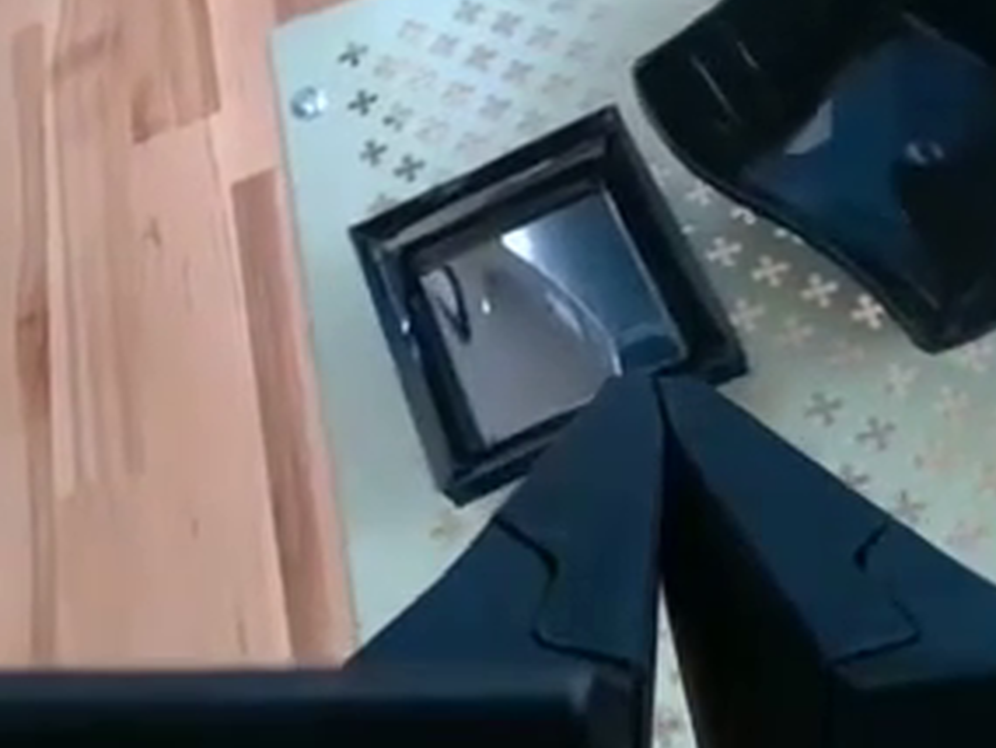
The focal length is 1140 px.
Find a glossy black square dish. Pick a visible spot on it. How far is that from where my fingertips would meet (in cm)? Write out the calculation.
Where the fingertips would meet: pixel (671, 420), depth ~ 10.9 cm
Glossy black square dish: pixel (532, 277), depth ~ 23.7 cm
Ahead = object depth - fingertip depth = 23.7 - 10.9 = 12.8 cm
Right of the fingertips ~ -1.7 cm
Down from the fingertips ~ -0.8 cm
Distance = sqrt(ahead**2 + right**2 + down**2) = sqrt(12.8**2 + (-1.7)**2 + (-0.8)**2) = 12.9 cm
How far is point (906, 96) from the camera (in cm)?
24.6
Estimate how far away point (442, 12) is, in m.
0.298
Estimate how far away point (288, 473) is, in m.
0.417
